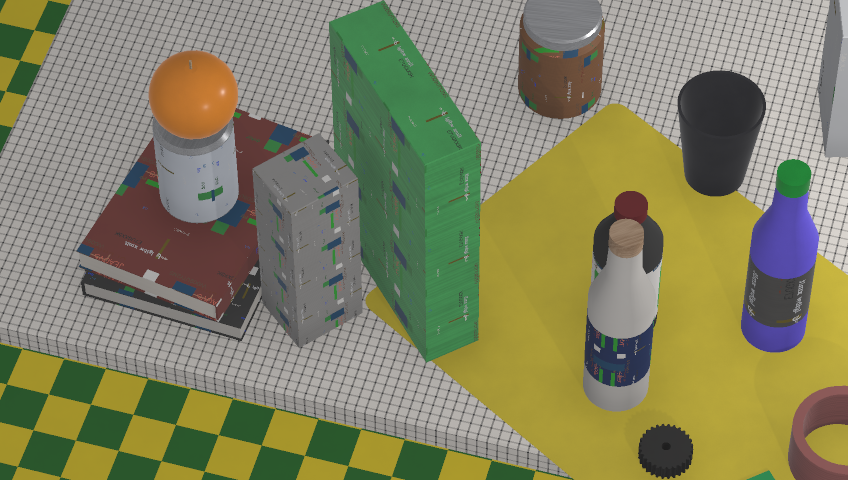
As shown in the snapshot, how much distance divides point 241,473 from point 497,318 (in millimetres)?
934

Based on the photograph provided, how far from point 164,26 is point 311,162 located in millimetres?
424

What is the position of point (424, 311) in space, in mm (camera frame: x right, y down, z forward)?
(0, 65, 2973)

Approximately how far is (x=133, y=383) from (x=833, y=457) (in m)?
1.266

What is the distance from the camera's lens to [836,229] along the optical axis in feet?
10.255

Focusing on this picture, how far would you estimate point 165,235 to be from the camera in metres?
3.068

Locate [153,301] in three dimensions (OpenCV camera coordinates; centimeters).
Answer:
(-25.1, 5.7, 305.3)

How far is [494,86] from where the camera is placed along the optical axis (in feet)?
10.609

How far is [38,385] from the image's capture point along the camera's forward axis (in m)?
4.008

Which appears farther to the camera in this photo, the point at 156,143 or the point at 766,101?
the point at 766,101

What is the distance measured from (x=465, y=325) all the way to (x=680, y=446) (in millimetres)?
228

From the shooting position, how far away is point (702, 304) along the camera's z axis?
3073mm

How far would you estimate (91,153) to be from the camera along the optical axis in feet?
10.452

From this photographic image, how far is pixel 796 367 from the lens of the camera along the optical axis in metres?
3.030

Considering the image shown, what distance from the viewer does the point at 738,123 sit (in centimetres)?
314.4

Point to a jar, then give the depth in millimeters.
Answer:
[561, 56], 3128 millimeters

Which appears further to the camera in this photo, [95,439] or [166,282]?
[95,439]

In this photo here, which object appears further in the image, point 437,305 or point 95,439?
point 95,439
